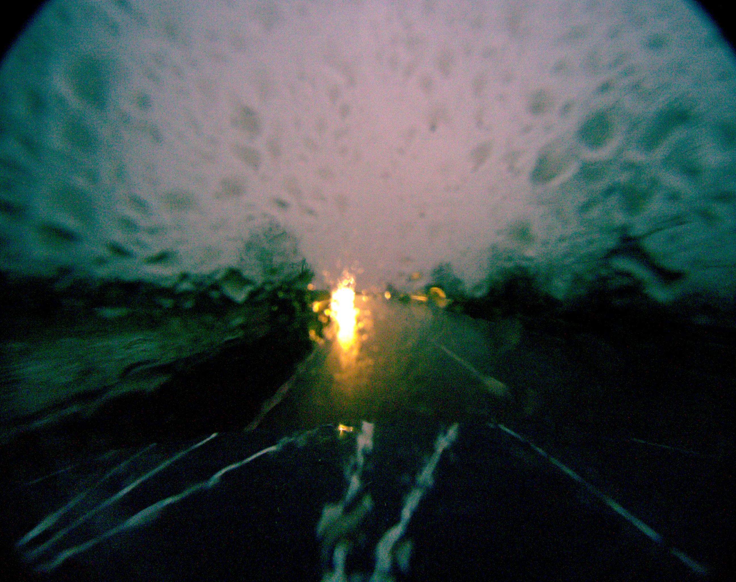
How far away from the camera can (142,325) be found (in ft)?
116

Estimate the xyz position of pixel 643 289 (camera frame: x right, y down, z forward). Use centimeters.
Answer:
(2243, -34, 2116)

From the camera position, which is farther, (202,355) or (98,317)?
(98,317)

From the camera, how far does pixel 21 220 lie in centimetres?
489

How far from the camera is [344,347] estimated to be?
7.51 metres

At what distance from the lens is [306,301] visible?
3456 centimetres

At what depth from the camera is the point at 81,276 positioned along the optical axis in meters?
5.81

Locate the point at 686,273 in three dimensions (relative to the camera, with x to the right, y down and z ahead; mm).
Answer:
(24777, -1581, 20176)

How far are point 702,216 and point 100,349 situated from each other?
145 feet

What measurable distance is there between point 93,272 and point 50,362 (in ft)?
51.9

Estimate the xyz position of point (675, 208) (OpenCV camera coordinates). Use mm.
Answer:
(23176, -6490, 19588)

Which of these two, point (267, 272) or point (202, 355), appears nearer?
point (202, 355)

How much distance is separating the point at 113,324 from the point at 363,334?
1714 inches

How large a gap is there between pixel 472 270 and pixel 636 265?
28.0m

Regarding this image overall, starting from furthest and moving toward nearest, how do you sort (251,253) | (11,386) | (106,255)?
(251,253) > (11,386) > (106,255)

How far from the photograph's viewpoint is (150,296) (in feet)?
256

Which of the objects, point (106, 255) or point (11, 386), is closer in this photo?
point (106, 255)

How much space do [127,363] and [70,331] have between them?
929 inches

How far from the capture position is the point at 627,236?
21.9 meters

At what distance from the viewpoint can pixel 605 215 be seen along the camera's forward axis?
24.1 meters

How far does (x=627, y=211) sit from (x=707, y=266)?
666 centimetres

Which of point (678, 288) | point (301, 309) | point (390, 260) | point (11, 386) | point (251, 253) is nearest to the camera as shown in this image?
point (390, 260)

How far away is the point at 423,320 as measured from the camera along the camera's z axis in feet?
42.8
